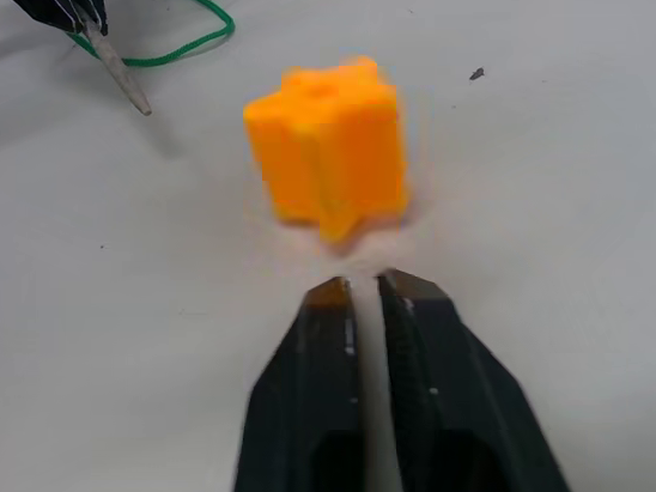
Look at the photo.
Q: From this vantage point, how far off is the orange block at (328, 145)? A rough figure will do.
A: 9 centimetres.
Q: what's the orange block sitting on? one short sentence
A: The orange block is on a pale grey-white surface.
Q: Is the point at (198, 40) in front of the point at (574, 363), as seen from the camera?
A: No
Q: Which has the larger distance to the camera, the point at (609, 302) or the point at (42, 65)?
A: The point at (42, 65), I'd say.
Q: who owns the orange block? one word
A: Unknown
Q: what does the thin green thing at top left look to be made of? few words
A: Cord or string
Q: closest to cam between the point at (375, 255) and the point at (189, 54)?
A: The point at (375, 255) sits closer.
